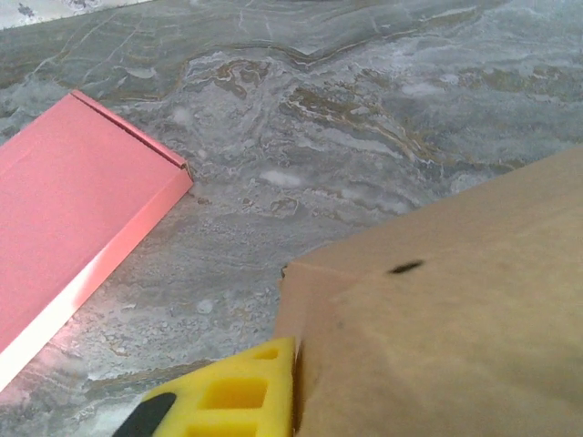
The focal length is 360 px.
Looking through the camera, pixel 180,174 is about 26 centimetres away.
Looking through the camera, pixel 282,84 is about 33 centimetres away.
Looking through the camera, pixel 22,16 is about 36 centimetres away.
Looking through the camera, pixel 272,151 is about 30 centimetres away.
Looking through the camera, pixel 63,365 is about 23 centimetres away.
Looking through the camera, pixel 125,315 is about 25 centimetres away.
